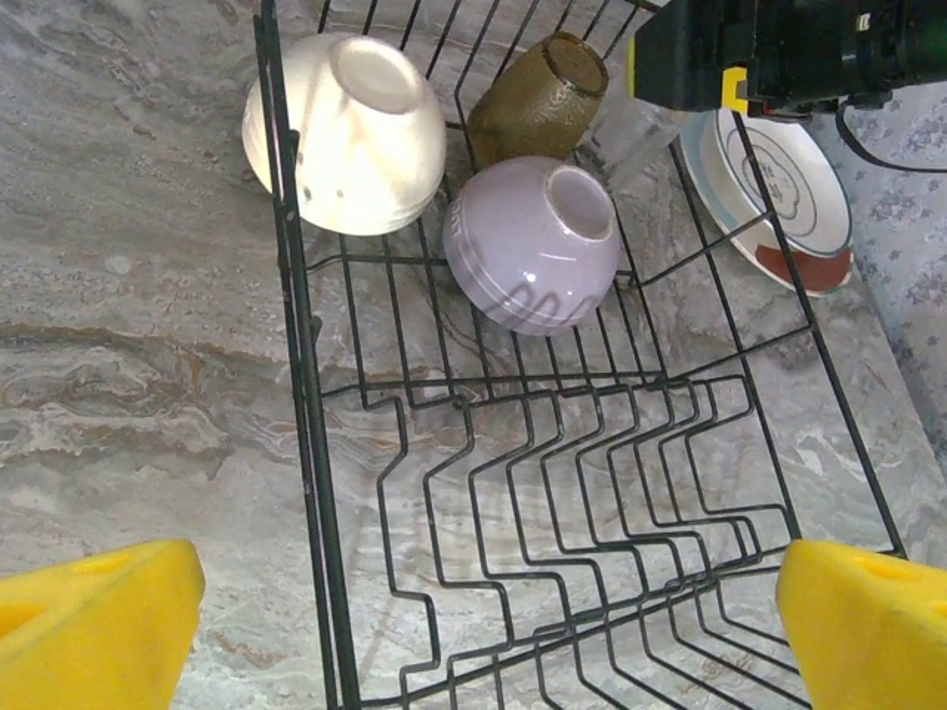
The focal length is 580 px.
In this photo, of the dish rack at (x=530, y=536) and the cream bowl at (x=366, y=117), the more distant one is the dish rack.
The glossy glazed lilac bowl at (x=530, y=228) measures 10 cm across.
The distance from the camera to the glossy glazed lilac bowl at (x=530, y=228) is 32 cm.
